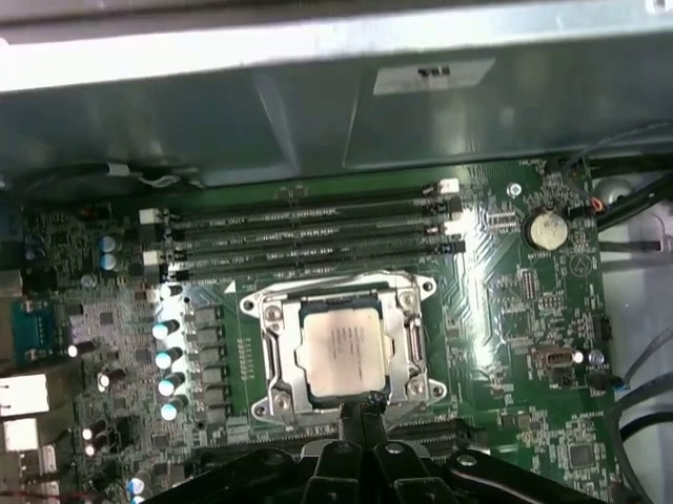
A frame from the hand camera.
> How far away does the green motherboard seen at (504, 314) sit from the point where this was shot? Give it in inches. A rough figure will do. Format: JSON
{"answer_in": 9}
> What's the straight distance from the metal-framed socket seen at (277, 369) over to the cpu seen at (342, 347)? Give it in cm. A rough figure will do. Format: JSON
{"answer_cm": 4}
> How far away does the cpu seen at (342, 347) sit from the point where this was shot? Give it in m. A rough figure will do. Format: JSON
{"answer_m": 0.21}
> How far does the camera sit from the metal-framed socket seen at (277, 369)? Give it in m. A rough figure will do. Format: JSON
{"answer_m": 0.22}
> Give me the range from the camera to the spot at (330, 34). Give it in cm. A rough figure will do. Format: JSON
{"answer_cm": 7}
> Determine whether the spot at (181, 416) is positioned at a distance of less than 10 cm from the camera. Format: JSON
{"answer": false}
